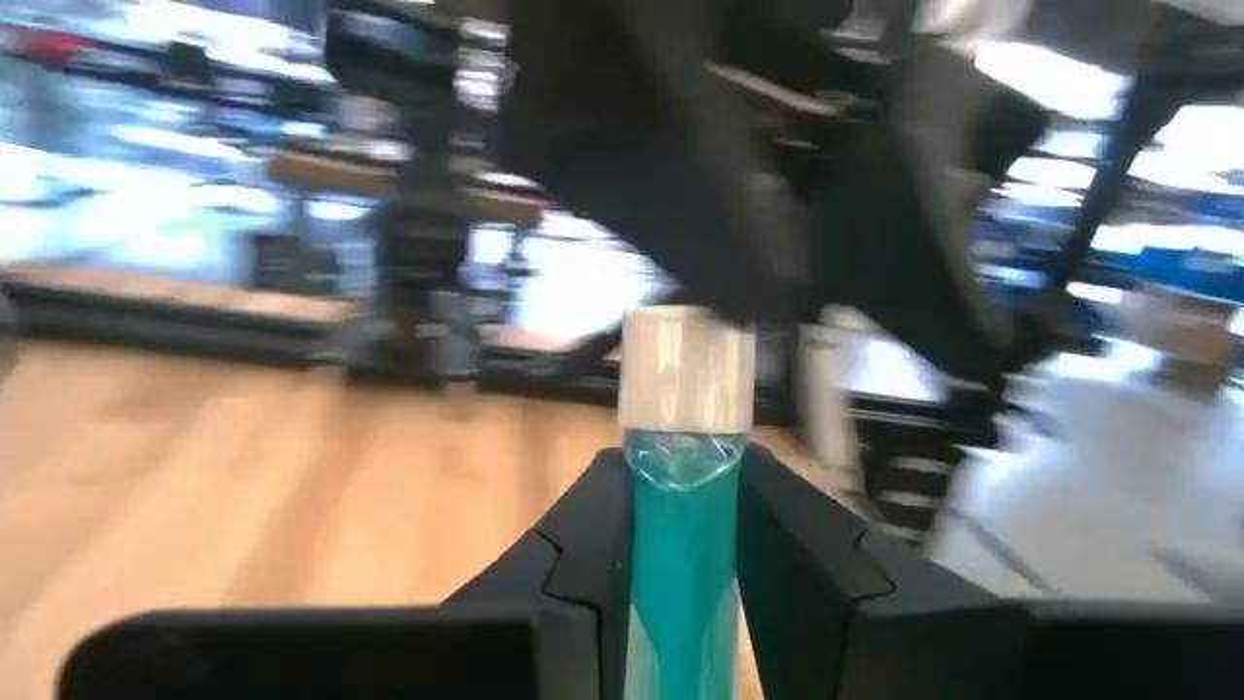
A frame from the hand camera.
Teleop here, how wide is the cap at pixel (689, 356) so I can set the jaws (centimetres)? Reply in plain English. -> Around 2.0 centimetres, I'd say.
